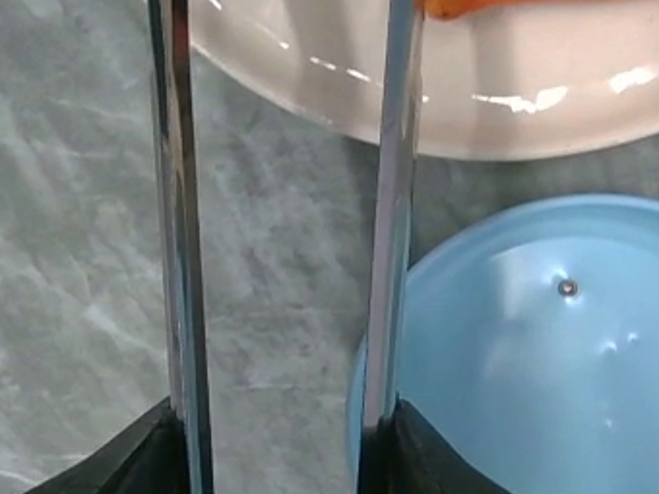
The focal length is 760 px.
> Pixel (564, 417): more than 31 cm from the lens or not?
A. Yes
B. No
B
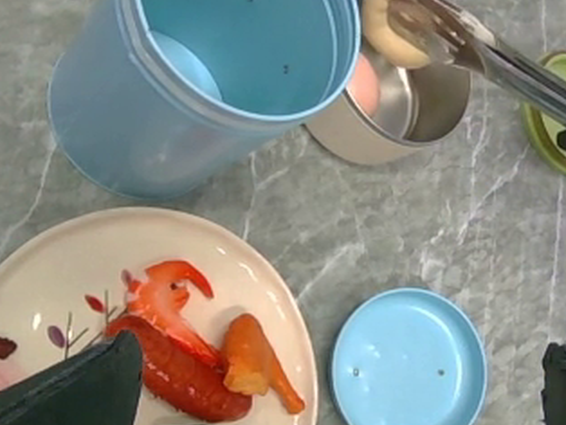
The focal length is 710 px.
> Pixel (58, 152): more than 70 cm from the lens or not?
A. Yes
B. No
B
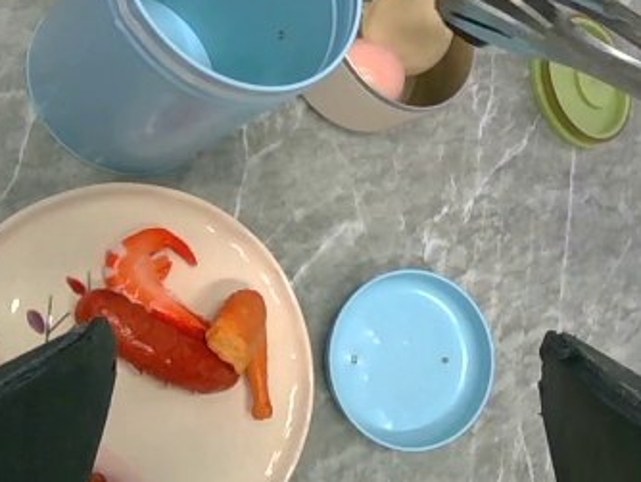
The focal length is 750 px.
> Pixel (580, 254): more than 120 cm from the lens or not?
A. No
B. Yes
A
